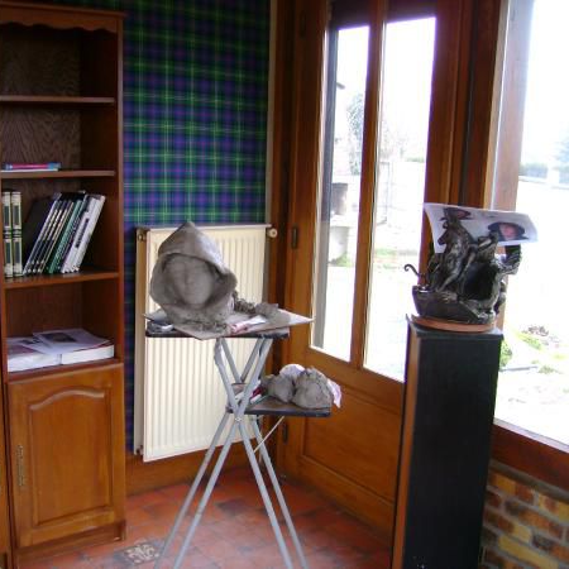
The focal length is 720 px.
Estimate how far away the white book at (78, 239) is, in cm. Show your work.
Opposite edges: (94, 197), (64, 273)
Real span ≈ 30.8 cm
Span in pixels = √((94 − 64)² + (273 − 197)²) = 82 px
Distance from the camera = focal length × real span / span in pixels = 720 × 30.8 / 82 = 270.4 cm
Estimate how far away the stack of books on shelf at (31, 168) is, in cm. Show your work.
Opposite edges: (2, 168), (60, 166)
Real span ≈ 21.2 cm
Span in pixels = √((60 − 2)² + (168 − 166)²) = 58 px
Distance from the camera = focal length × real span / span in pixels = 720 × 21.2 / 58 = 263.2 cm
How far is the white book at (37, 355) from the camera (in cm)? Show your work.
Opposite edges: (6, 362), (58, 355)
Real span ≈ 19.5 cm
Span in pixels = √((58 − 6)² + (362 − 355)²) = 52 px
Distance from the camera = focal length × real span / span in pixels = 720 × 19.5 / 52 = 270.0 cm
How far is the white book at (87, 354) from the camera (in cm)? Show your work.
Opposite edges: (60, 361), (114, 349)
Real span ≈ 21.2 cm
Span in pixels = √((114 − 60)² + (361 − 349)²) = 55 px
Distance from the camera = focal length × real span / span in pixels = 720 × 21.2 / 55 = 277.5 cm
